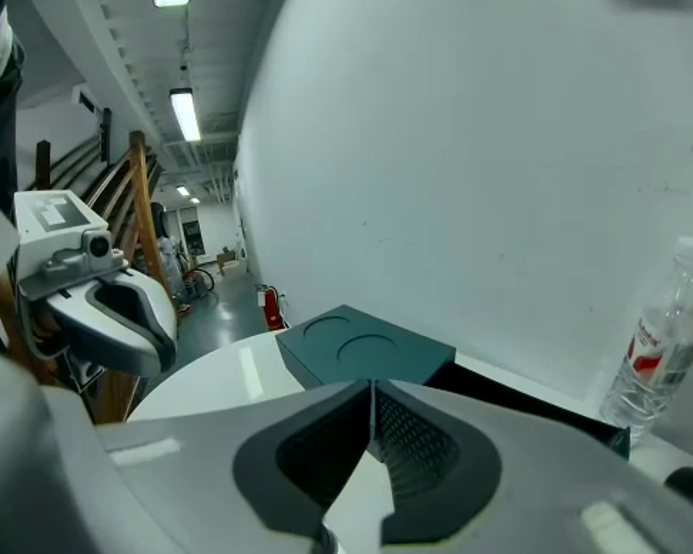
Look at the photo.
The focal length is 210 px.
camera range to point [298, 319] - 1476 millimeters.
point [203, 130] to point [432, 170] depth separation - 2047 millimeters.
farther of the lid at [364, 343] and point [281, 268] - Point [281, 268].
